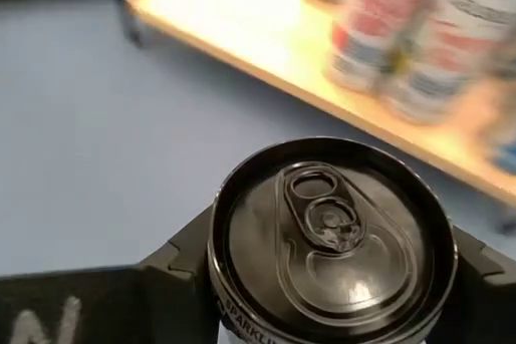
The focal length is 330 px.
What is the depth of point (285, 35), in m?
0.300
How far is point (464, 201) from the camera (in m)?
0.272
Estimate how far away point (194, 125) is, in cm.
26.7
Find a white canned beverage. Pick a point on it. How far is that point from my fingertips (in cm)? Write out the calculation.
Where the fingertips would meet: at (321, 220), depth ≈ 10.9 cm
White canned beverage: at (380, 3), depth ≈ 21.4 cm
Ahead = object depth - fingertip depth = 21.4 - 10.9 = 10.5 cm
Right of the fingertips ≈ 5.0 cm
Down from the fingertips ≈ -12.6 cm
Straight-line distance = √(ahead² + right² + down²) = √(10.5² + 5.0² + (-12.6)²) = 17.1 cm
